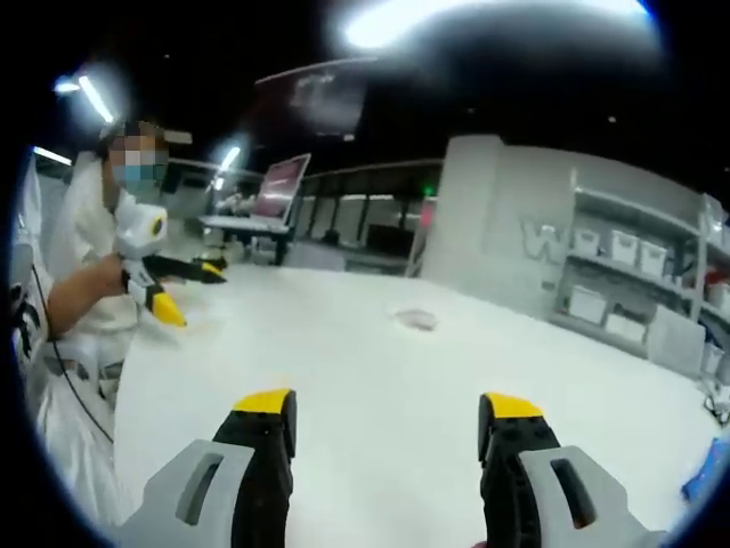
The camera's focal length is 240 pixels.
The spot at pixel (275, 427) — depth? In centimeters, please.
I'd say 7.1 cm.

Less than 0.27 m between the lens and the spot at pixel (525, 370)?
No

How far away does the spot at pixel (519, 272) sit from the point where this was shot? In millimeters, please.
About 2431 mm.

